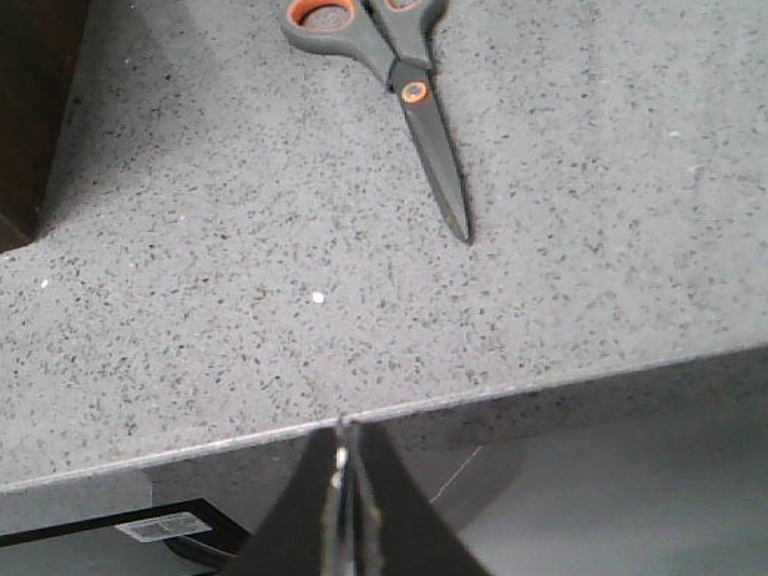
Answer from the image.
left or right of the gripper, the scissors @ (386,39)? Tell me briefly.

Right.

From the wrist camera's point of view, how high or low is the scissors @ (386,39) relative to the gripper's aim? No need to be exact. Answer in a sentence.

You need 6 cm up.

How far ahead of the fingertips, along the gripper's axis, is the scissors @ (386,39)? No need to be exact. Answer in a sentence.

It's 26 cm.

